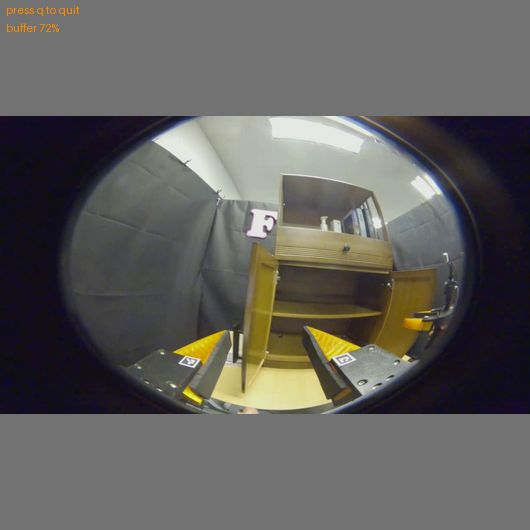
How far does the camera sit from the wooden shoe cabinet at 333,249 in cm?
49.8 cm
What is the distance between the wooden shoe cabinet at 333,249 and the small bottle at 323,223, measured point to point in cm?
31.7 cm
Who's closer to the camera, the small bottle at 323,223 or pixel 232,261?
the small bottle at 323,223
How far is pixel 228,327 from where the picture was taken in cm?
105.0 cm
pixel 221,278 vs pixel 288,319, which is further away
pixel 221,278
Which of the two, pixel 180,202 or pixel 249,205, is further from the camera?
pixel 249,205
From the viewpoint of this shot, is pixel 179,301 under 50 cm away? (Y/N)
N
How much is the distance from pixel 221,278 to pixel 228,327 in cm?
50.6 cm
